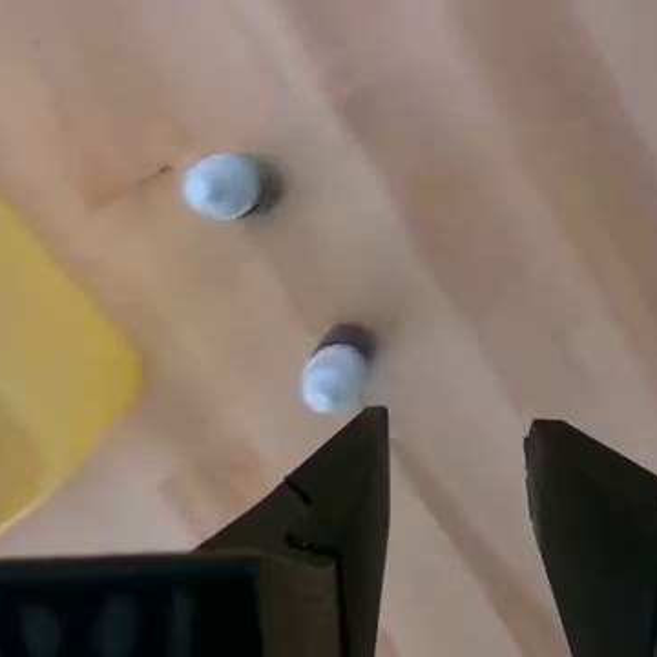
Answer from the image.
Side to side, the width of the white cap at (329,385) is about 2cm.
From the yellow tray at (26,389) to the white cap at (329,385) it is 13cm.
Of the pair the white cap at (329,385) and the yellow tray, the one farther out is the yellow tray.
